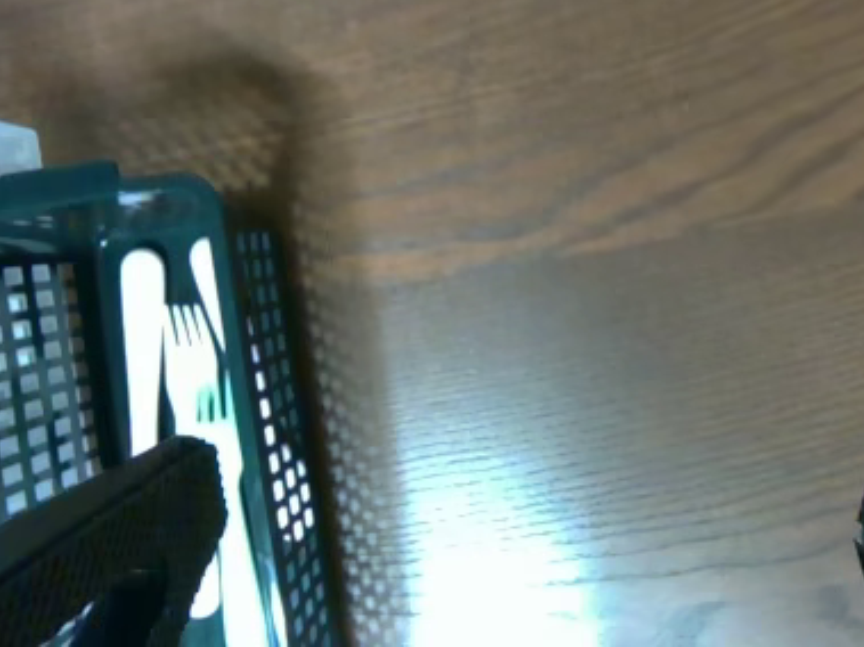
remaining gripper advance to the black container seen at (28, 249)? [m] around 0.233 metres
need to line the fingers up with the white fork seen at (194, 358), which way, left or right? left
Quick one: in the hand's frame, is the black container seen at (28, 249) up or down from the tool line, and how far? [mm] 77 millimetres down
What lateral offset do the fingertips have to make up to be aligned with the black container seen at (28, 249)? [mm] 237 millimetres to the left
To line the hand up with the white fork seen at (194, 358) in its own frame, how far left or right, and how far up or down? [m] 0.174 metres to the left; 0.142 metres down
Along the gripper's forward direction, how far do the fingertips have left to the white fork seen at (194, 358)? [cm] around 24.0 centimetres
